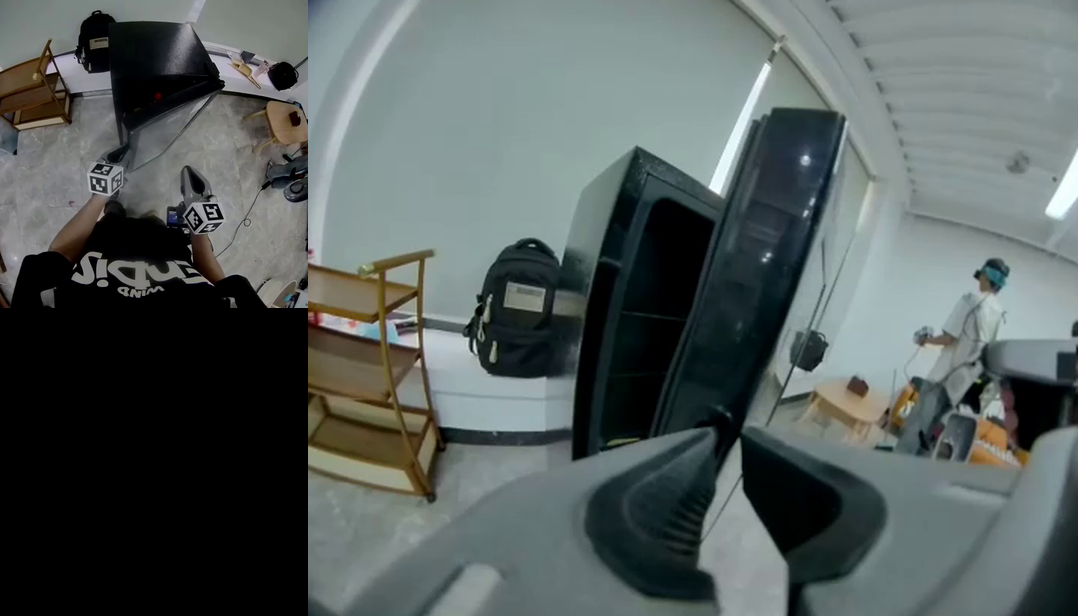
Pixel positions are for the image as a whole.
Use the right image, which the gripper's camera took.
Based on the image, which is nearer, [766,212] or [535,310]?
[766,212]

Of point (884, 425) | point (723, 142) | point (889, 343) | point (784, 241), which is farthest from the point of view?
point (889, 343)

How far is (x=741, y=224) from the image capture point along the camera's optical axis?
102 mm

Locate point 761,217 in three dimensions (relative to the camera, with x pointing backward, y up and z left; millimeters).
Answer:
(-100, 43, -31)

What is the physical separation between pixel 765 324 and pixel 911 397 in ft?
10.584

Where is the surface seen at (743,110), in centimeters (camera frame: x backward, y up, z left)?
(-106.7, 115.3, -26.7)

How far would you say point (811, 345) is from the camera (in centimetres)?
193.2

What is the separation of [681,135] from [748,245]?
3.937 feet

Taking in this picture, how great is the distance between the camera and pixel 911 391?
1.866 metres

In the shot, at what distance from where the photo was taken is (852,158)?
172.4cm

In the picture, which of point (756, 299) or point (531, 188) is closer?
point (756, 299)

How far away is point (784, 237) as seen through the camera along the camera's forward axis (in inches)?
3.86

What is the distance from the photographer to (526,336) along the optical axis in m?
0.743

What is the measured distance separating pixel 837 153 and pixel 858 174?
2.766 m

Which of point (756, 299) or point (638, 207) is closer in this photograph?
point (756, 299)

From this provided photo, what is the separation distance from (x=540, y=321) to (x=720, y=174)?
1113 mm

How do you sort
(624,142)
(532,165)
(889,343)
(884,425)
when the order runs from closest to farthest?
(532,165) → (624,142) → (884,425) → (889,343)

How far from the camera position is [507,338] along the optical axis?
2.301 ft

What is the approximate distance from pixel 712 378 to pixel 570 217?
3.366ft

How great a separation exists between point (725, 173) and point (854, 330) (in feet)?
8.337

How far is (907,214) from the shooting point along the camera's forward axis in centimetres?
237.6

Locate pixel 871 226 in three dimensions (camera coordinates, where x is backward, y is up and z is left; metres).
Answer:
(-2.051, 0.952, -1.976)

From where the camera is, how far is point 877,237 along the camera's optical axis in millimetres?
2099
